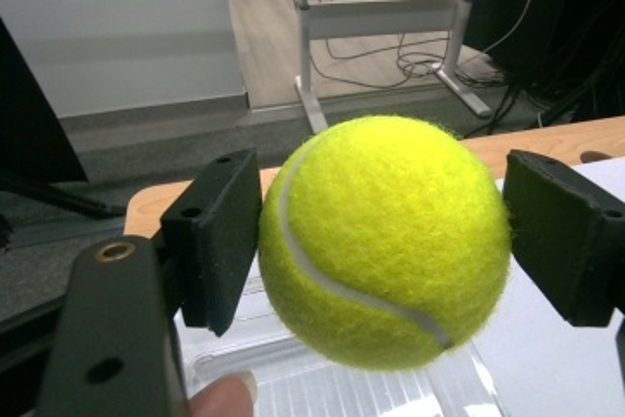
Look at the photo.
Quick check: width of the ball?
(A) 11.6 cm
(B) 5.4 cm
B
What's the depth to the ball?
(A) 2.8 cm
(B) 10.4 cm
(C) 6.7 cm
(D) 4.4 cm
C
